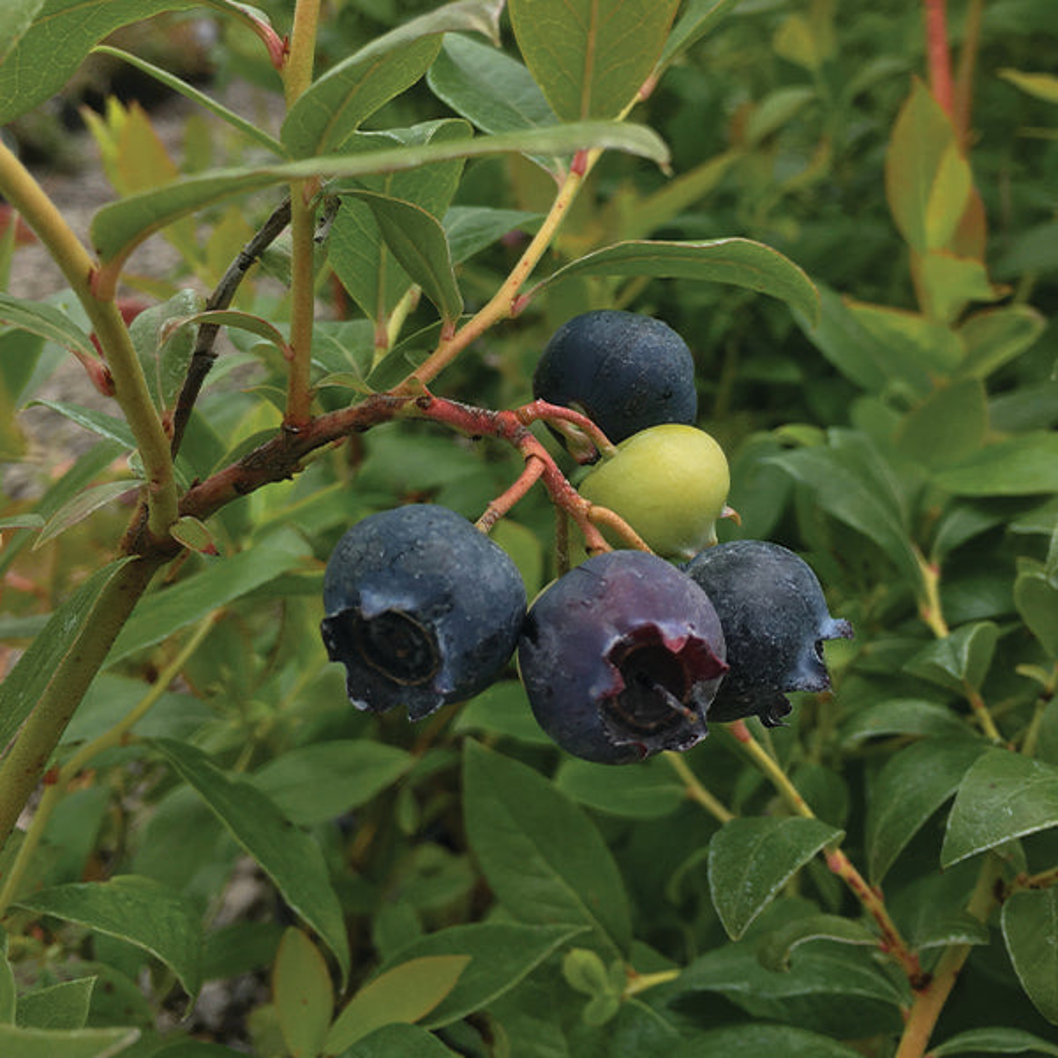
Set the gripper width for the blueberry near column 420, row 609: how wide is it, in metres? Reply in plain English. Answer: From the image, the width of the blueberry near column 420, row 609 is estimated at 0.015 meters.
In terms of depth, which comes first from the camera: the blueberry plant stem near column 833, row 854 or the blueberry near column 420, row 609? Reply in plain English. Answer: Out of the blueberry plant stem near column 833, row 854 and the blueberry near column 420, row 609, closest to the camera is the blueberry.
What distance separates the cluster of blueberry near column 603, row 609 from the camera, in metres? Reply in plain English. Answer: The picture puts the cluster of blueberry near column 603, row 609 at a depth of 0.115 meters.
